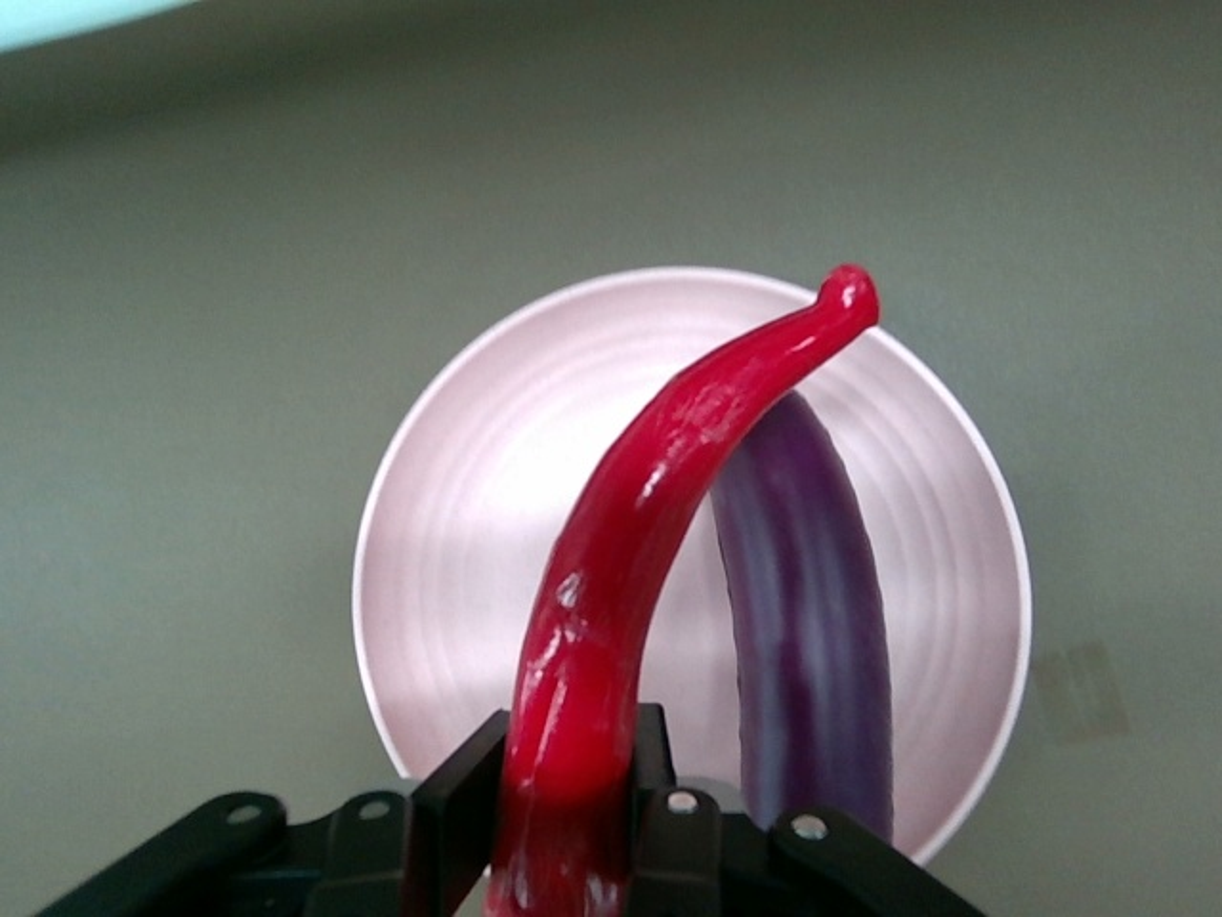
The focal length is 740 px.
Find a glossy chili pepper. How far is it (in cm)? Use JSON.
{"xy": [562, 831], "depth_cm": 11.9}
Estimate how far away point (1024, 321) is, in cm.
23.0
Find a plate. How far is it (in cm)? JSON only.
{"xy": [489, 459], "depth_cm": 23.8}
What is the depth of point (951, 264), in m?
0.233
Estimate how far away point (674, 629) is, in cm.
23.5
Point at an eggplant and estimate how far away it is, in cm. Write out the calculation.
Pixel: (787, 514)
Opposite edges: (734, 628), (883, 612)
Apparent span = √((883 − 734)² + (628 − 612)²) = 150 px
Actual span ≈ 3.8 cm
Depth = focal length × actual span ÷ apparent span = 740 × 3.8 ÷ 150 = 18.7 cm
